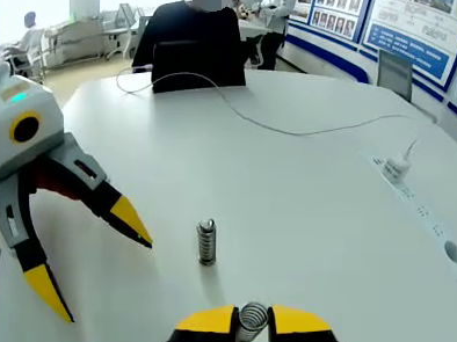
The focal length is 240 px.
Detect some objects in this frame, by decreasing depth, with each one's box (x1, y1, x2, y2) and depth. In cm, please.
- gray chair: [106, 3, 143, 59], 168.7 cm
- gray chair: [377, 50, 436, 122], 150.3 cm
- black laptop: [152, 41, 246, 93], 46.6 cm
- white power adapter: [382, 137, 419, 183], 35.2 cm

